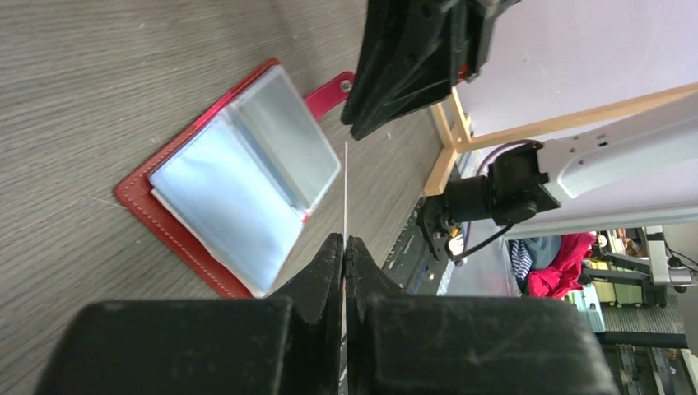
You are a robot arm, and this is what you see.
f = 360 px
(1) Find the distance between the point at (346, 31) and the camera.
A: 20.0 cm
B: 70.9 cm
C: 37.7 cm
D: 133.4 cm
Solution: C: 37.7 cm
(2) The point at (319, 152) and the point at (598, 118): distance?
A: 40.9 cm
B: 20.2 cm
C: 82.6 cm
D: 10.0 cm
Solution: A: 40.9 cm
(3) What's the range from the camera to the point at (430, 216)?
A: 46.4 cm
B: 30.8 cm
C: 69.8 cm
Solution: A: 46.4 cm
